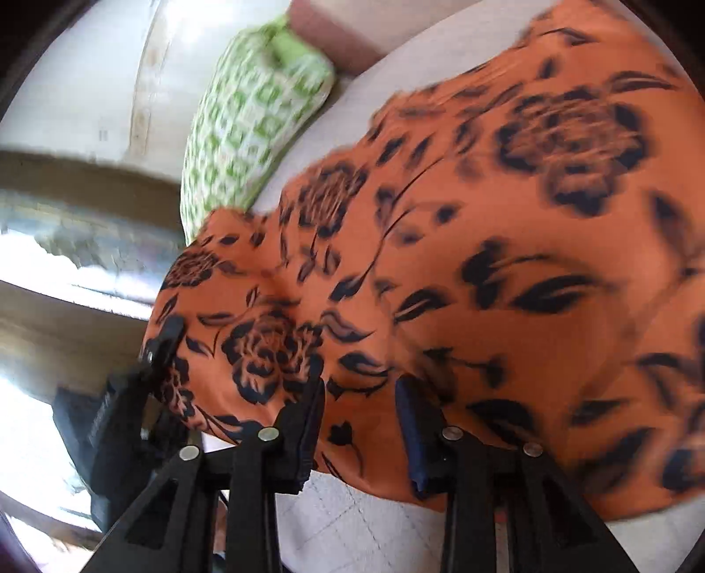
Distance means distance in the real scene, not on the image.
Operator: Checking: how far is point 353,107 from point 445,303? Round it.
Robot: 13 in
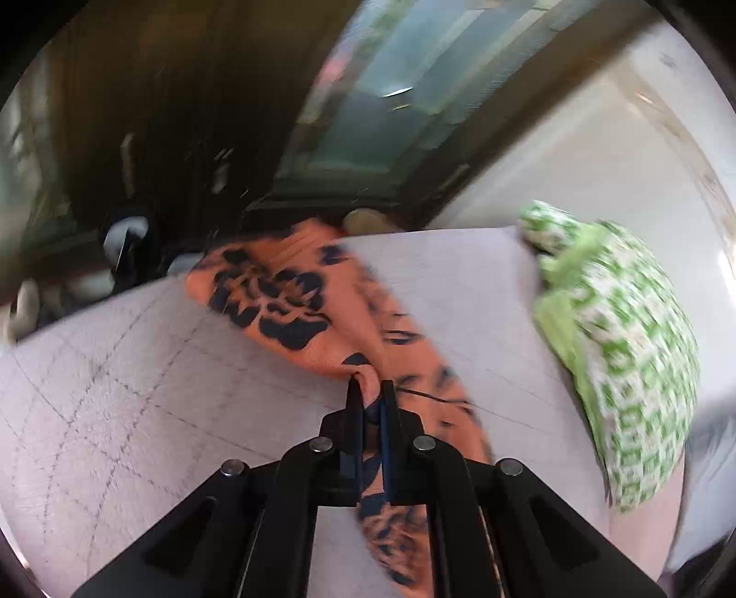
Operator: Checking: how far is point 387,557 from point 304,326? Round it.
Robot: 6 in
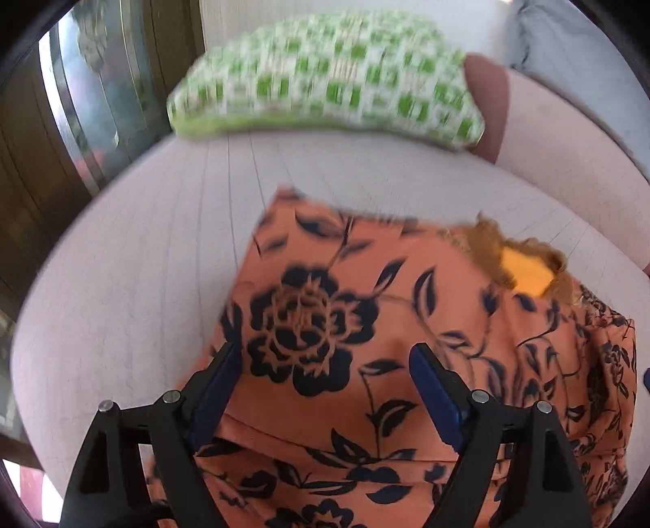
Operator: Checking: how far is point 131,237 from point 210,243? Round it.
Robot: 5 in
